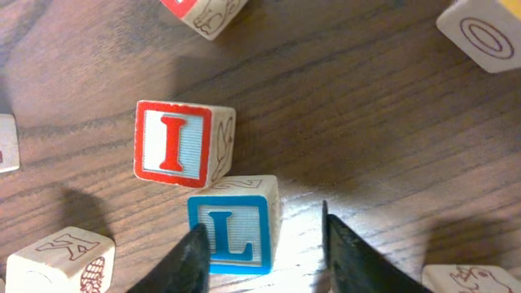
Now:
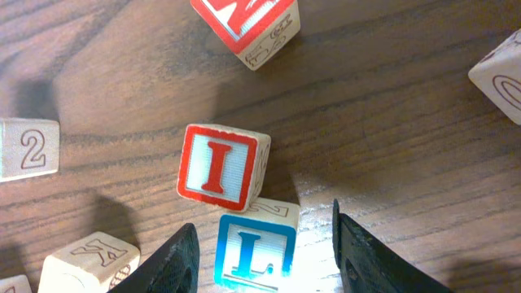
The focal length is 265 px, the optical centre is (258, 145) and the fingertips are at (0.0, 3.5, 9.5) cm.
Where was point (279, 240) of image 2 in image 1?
[251, 212]
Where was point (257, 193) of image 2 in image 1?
[225, 169]
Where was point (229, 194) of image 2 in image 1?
[189, 171]
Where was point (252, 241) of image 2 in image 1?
[224, 219]
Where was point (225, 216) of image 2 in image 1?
[193, 197]
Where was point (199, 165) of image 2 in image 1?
[154, 144]
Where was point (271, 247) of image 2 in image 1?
[245, 221]
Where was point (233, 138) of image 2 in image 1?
[186, 111]
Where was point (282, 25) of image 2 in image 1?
out of view
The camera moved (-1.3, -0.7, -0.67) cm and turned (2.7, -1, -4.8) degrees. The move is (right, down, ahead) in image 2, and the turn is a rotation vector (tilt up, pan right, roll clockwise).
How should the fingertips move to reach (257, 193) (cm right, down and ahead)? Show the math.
In image 1: (225, 169)
Lens distortion: small
Corrected for the turn = (225, 169) rotated by (-2.7, 1, 4.8) degrees = (227, 179)
Shift in x = 227 − 257 = -30 px
Pixels from centre = 227 − 258 = -31 px
Depth = (focal length × move right − pixels from centre × move ahead) ÷ shift = (265 × (-1.3) − (-31) × (-0.67)) ÷ (-30) = (-344.5 − 20.77) ÷ (-30) = -365.27 ÷ (-30) = 12.2 cm
Right of the camera = (x − centre x) × depth ÷ focal length = (257 − 258) × 12.2 ÷ 265 = 0.0 cm
Down from the camera = (y − centre y) × depth ÷ focal length = (193 − 145) × 12.2 ÷ 265 = 2.2 cm
From the fingertips = (right, down, depth) − fingertips = (0.0, 2.2, 12.2) − (0.0, 3.5, 9.5) = (0.0, -1.3, 2.7) cm
Between the fingers? no
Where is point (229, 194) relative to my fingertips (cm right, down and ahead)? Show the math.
In image 1: (189, 171)
Lens distortion: small
Corrected for the turn = (189, 171) rotated by (-2.7, 1, 4.8) degrees = (191, 178)
Shift in x = 191 − 229 = -38 px
Pixels from centre = 191 − 258 = -67 px
Depth = (focal length × move right − pixels from centre × move ahead) ÷ shift = (265 × (-1.3) − (-67) × (-0.67)) ÷ (-38) = (-344.5 − 44.89) ÷ (-38) = -389.39 ÷ (-38) = 10.2 cm
Right of the camera = (x − centre x) × depth ÷ focal length = (229 − 258) × 10.2 ÷ 265 = -1.1 cm
Down from the camera = (y − centre y) × depth ÷ focal length = (194 − 145) × 10.2 ÷ 265 = 1.9 cm
From the fingertips = (right, down, depth) − fingertips = (-1.1, 1.9, 10.2) − (0.0, 3.5, 9.5) = (-1.1, -1.6, 0.7) cm
Between the fingers? maybe
